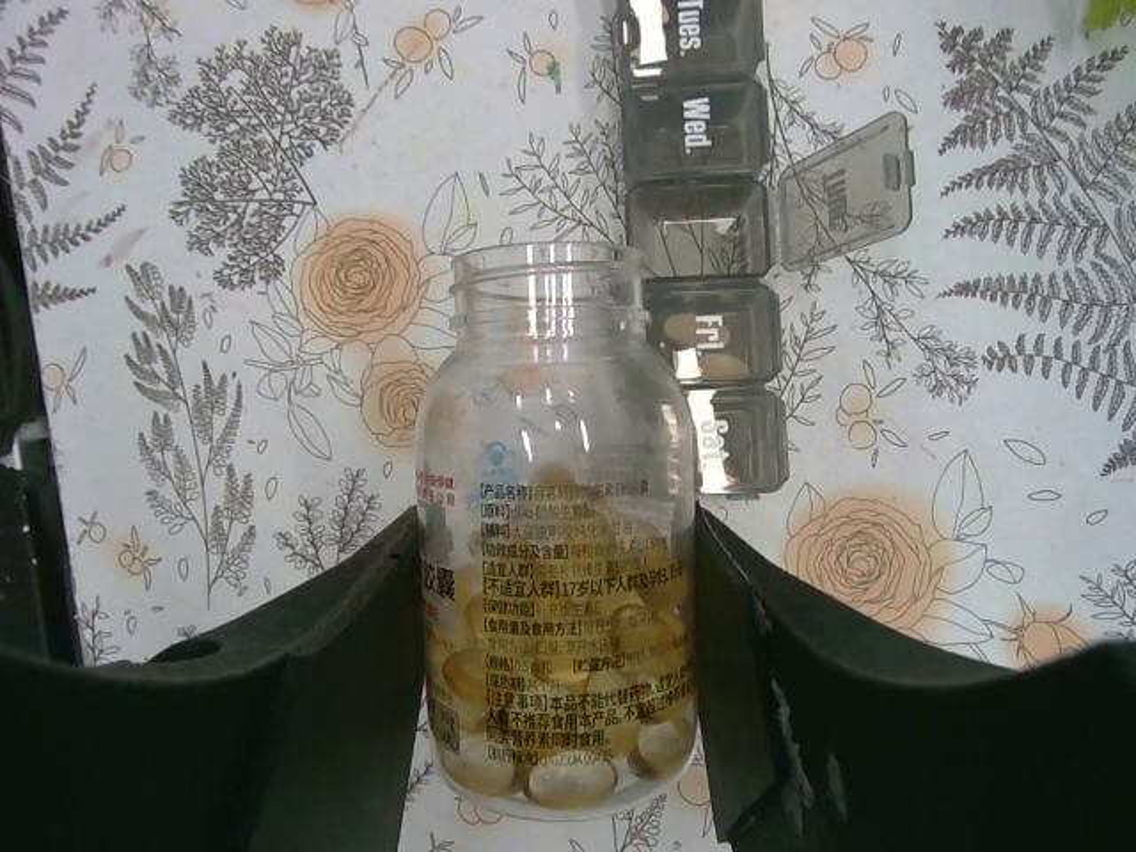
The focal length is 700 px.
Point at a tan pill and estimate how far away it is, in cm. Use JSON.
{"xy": [574, 780], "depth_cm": 10.9}
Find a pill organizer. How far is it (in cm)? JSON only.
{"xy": [719, 217], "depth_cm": 18.8}
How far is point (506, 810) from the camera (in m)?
0.112
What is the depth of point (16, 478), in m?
0.220
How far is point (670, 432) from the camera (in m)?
0.119
